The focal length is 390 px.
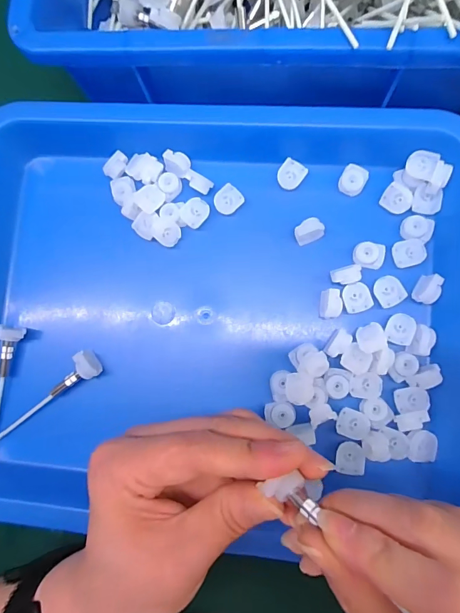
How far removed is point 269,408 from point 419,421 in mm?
89

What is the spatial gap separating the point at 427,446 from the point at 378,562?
0.136 metres

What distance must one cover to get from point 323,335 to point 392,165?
0.400 ft

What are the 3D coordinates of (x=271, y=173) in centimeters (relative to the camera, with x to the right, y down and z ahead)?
(2.8, -9.1, 26.8)

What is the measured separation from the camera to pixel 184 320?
0.264 meters

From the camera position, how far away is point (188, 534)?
0.157 meters

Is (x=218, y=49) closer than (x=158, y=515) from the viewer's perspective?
No

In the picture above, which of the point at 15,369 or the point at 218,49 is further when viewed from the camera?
the point at 15,369

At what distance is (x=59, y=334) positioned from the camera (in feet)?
0.884

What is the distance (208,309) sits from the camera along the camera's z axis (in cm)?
26.3

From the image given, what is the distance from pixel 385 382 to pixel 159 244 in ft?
0.567

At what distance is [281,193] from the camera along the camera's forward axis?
0.870ft

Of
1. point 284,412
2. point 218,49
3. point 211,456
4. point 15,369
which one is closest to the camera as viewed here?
point 211,456

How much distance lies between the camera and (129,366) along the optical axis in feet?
0.873

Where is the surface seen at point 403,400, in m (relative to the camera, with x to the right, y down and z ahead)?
(0.107, 0.058, 0.241)

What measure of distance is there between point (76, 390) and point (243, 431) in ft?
0.491

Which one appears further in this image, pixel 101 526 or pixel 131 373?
pixel 131 373

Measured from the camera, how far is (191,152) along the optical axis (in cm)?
27.5

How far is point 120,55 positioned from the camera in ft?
0.695

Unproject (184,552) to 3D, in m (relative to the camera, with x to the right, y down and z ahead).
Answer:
(-0.018, 0.097, 0.154)

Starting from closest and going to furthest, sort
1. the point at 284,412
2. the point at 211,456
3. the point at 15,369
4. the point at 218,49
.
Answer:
the point at 211,456 → the point at 218,49 → the point at 284,412 → the point at 15,369

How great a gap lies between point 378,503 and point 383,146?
8.67 inches

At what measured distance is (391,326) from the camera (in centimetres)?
24.5
